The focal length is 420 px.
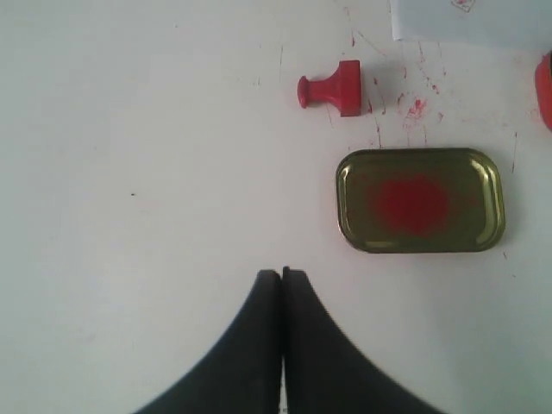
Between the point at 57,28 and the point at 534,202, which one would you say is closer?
the point at 534,202

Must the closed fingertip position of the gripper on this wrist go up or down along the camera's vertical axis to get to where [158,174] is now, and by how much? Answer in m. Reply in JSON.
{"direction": "up", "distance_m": 0.043}

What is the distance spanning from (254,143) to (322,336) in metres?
0.288

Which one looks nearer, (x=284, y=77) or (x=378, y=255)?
(x=378, y=255)

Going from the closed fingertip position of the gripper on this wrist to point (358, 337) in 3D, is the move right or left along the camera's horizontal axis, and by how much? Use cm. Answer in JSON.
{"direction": "right", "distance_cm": 6.2}

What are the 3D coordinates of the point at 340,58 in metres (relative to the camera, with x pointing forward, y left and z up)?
(0.381, -0.058, 0.116)

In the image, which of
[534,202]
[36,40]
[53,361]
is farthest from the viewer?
[36,40]

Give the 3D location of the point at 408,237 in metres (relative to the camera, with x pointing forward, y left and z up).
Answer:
(0.342, -0.107, -0.040)

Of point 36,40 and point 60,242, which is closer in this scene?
point 60,242

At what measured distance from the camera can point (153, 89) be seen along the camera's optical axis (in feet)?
1.221

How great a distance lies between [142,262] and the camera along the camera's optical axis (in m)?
0.334

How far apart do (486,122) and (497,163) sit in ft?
0.123

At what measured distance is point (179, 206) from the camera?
34.6 cm

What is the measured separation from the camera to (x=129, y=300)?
1.073 ft

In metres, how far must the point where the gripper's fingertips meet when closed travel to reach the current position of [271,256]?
0.219

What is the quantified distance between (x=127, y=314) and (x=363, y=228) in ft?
0.639

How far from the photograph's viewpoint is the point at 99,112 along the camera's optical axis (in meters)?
0.366

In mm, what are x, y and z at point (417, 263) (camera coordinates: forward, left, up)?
(339, -114, -60)

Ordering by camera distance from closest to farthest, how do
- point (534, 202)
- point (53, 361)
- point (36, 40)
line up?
point (53, 361)
point (534, 202)
point (36, 40)

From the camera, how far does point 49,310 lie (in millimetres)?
325

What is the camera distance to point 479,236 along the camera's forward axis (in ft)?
1.129

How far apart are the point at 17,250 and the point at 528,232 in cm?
40.6

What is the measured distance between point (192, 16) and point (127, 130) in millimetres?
122

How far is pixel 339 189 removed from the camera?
13.78 inches

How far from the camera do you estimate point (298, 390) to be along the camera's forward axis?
66mm

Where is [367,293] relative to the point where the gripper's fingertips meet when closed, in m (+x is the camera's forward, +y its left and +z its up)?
(0.213, -0.071, -0.051)

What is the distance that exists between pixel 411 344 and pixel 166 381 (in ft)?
0.606
